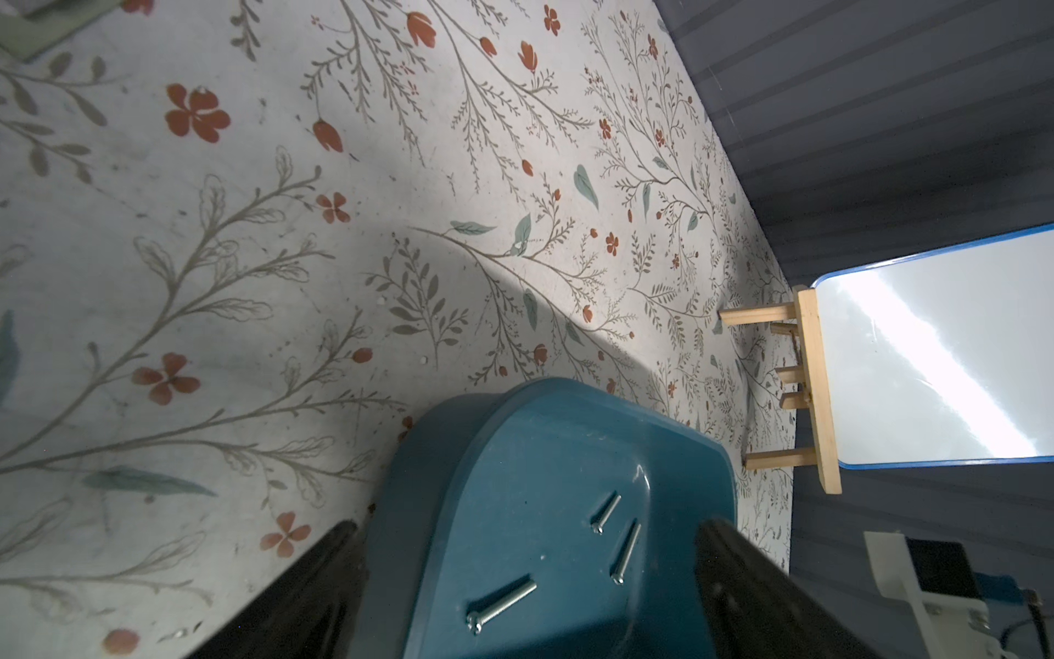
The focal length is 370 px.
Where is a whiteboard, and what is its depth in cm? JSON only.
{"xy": [935, 323], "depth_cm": 34.0}
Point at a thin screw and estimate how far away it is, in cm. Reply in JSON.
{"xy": [477, 619], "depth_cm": 17.2}
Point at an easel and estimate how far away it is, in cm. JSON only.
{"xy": [807, 376], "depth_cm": 38.2}
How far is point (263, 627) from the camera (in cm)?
6.2
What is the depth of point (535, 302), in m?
0.217
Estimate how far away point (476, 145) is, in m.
0.192
